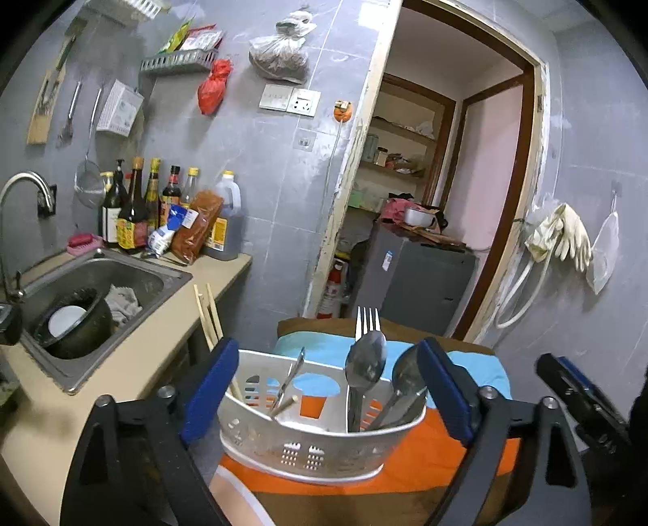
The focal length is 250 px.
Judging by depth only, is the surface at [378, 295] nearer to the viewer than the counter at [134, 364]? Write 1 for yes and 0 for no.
0
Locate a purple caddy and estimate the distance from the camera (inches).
purple caddy not visible
